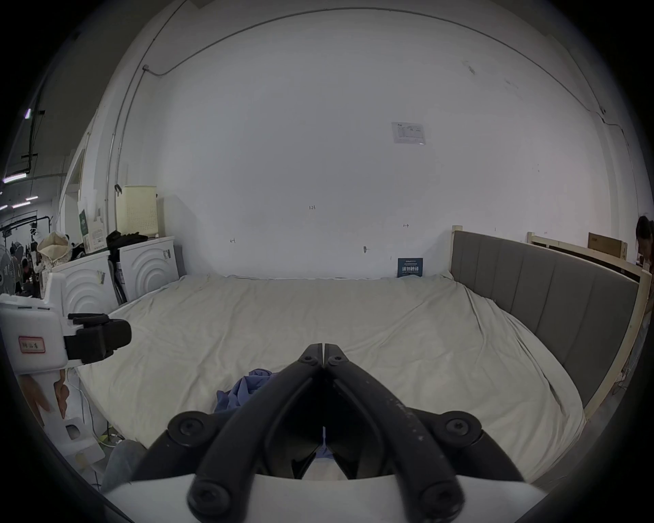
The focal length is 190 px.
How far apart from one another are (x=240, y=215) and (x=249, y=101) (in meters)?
0.941

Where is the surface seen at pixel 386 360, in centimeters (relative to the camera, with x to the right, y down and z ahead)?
(16.0, 26.5, 46.2)

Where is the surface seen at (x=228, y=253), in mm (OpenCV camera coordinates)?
(-769, -65, 1385)

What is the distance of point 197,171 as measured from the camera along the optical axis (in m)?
1.277

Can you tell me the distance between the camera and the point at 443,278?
1054 millimetres

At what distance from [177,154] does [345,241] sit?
1.752 metres

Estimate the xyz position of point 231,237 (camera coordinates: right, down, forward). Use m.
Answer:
(-0.731, -0.186, 1.354)

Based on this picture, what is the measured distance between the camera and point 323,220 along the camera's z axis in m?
1.236

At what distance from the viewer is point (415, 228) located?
116.5cm

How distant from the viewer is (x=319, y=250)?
1280 mm

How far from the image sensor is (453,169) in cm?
103.3

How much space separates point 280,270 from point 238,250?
14.42 inches

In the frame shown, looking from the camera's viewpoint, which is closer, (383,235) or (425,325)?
(425,325)

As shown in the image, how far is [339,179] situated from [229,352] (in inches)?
43.59

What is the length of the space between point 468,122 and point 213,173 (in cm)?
199.6

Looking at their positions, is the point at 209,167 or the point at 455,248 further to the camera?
the point at 209,167

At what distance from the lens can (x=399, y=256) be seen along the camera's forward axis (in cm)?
121.6

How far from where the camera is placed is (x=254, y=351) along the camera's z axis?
0.514 m

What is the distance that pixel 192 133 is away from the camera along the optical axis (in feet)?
3.951

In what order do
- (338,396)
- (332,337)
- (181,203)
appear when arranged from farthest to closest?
(181,203)
(332,337)
(338,396)

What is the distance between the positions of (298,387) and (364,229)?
1.201 meters

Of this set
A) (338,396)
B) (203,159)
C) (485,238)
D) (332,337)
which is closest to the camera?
(338,396)

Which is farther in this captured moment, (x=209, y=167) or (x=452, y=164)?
(x=209, y=167)
